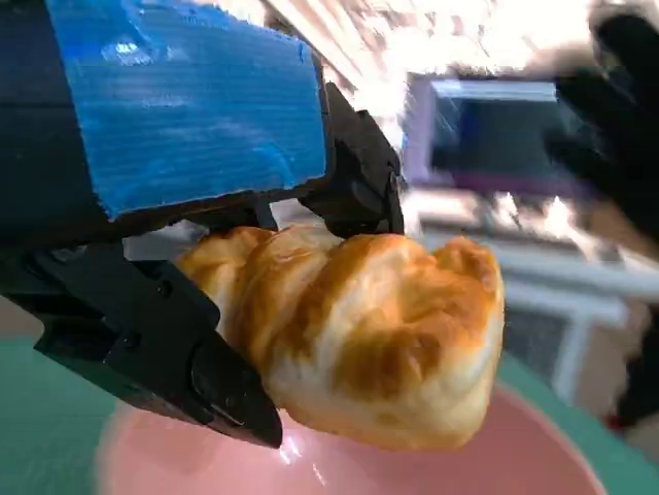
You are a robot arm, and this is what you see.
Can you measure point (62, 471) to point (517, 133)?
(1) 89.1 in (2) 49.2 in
2
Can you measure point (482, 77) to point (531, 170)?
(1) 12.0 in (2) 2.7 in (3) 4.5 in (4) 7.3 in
1
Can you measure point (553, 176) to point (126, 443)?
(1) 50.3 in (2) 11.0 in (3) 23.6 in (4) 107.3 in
1
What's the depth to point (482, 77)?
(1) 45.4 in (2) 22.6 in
1
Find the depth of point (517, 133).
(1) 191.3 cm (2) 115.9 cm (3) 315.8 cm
2
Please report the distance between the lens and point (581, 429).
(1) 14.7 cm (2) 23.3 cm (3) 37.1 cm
3
